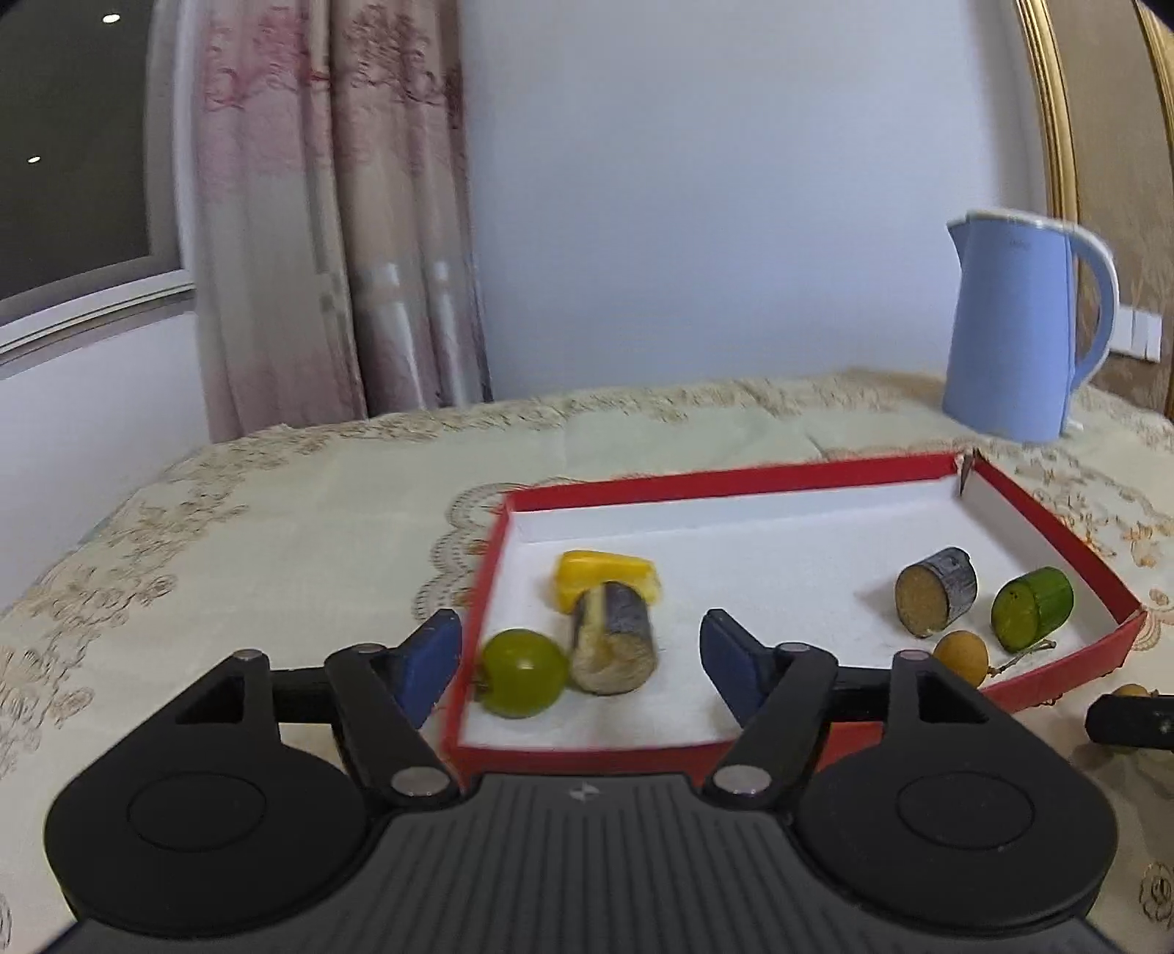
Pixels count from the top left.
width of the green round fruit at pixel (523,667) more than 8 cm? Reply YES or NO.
NO.
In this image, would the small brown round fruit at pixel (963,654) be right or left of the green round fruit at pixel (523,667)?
Right.
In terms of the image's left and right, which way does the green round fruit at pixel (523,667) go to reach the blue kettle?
Right.
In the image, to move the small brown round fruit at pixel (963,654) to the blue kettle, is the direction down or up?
Up.
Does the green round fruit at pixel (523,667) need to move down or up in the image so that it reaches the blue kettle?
Up.
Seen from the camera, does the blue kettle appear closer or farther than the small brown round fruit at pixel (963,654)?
Farther.
